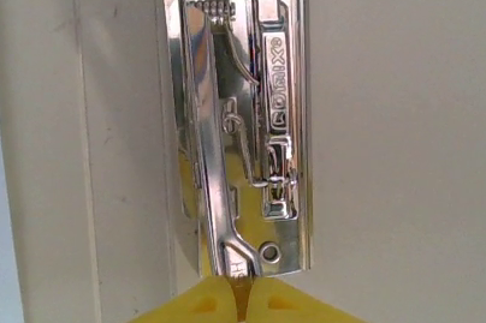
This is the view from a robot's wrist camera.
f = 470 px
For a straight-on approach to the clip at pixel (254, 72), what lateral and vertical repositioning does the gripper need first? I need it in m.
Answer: right 0.00 and up 0.04
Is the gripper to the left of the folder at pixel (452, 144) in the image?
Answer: yes
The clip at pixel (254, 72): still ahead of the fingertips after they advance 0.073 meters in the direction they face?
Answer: no
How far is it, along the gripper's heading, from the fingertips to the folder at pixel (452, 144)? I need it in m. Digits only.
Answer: 0.04
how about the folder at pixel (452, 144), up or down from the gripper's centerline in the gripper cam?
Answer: up
